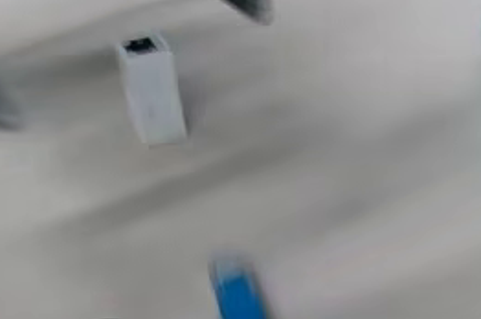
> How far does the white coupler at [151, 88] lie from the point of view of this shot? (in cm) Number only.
25.4
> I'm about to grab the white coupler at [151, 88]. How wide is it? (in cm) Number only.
1.9
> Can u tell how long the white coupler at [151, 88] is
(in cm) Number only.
3.8
